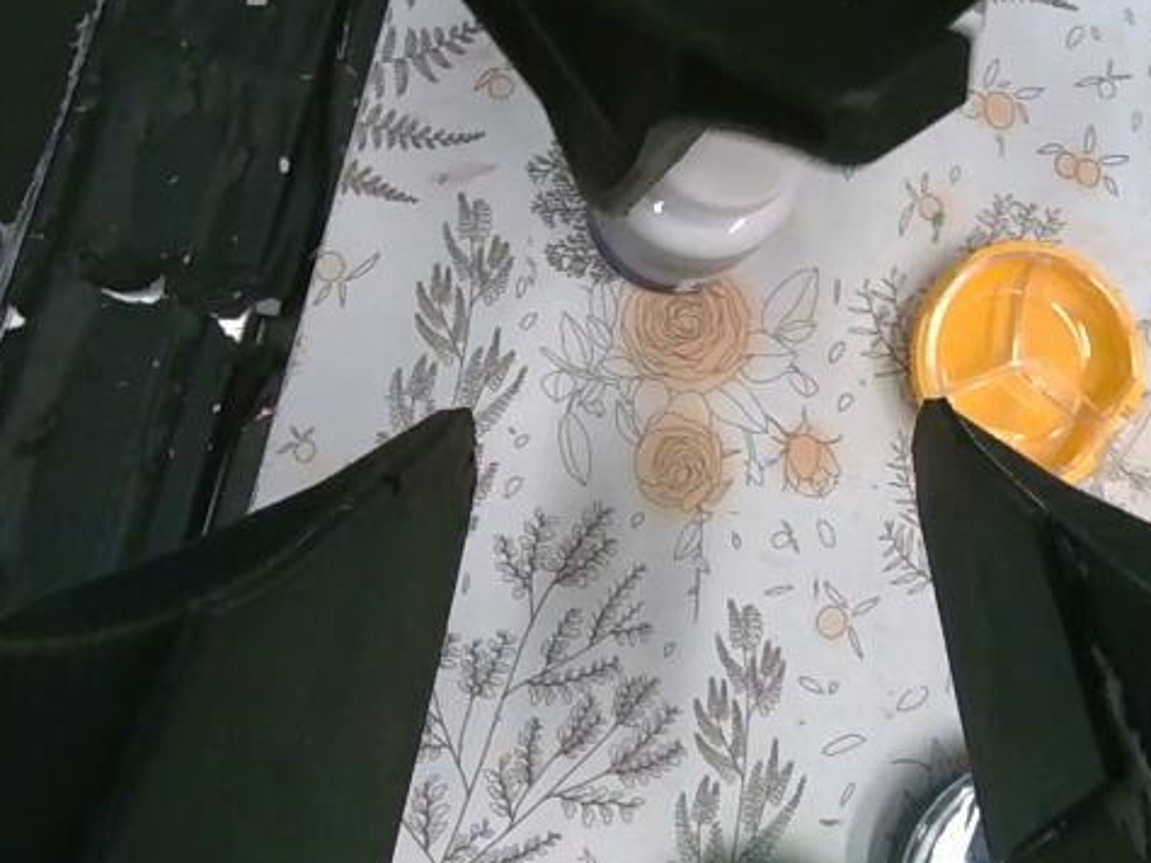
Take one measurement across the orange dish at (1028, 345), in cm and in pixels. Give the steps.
Actual size ≈ 7.3 cm
Opposite edges: (935, 291), (1138, 405)
Apparent size = √((1138 − 935)² + (405 − 291)²) = 233 px
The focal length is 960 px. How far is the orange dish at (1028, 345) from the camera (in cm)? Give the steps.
Depth = focal length × actual size / apparent size = 960 × 7.3 / 233 = 30.1 cm
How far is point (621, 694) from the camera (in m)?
0.27
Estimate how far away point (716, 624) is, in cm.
27.4
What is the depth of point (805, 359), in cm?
29.1
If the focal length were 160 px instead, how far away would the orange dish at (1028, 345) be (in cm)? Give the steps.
Depth = focal length × actual size / apparent size = 160 × 7.3 / 233 = 5.0 cm
